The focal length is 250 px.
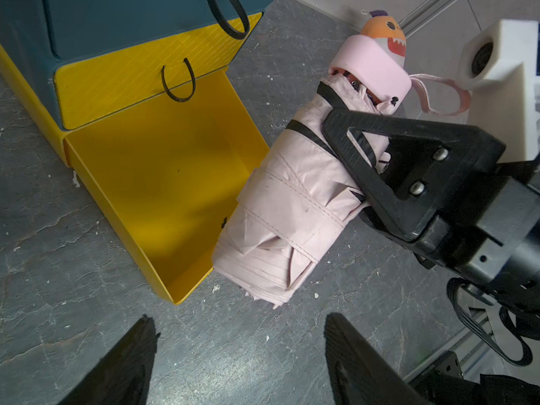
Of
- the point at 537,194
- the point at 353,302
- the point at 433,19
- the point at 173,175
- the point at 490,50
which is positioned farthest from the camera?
the point at 433,19

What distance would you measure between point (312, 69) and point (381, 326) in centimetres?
46.1

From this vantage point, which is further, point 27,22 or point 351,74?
point 351,74

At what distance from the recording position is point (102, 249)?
0.231 meters

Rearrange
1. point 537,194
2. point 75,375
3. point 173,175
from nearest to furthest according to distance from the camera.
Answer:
point 537,194 → point 75,375 → point 173,175

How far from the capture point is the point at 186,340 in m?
0.262

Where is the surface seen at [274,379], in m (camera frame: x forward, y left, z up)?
(0.314, -0.003, -0.198)

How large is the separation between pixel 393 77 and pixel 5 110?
0.328m

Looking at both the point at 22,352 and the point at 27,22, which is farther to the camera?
the point at 22,352

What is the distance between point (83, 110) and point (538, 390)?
59.1 cm

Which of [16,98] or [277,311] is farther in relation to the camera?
[277,311]

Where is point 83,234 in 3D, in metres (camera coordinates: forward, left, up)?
(0.224, 0.180, -0.029)

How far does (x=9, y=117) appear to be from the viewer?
0.674 ft

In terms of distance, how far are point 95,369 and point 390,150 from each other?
18.0cm

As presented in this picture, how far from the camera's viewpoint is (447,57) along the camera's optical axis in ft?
2.345

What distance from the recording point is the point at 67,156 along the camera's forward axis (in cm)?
20.1

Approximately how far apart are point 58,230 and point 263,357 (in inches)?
10.17

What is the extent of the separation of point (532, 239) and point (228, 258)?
0.165m

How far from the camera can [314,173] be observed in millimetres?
157

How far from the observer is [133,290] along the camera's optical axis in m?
0.241

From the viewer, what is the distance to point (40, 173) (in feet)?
0.695

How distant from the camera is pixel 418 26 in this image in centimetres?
74.7

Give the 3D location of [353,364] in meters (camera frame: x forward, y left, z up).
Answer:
(0.079, -0.023, -0.044)
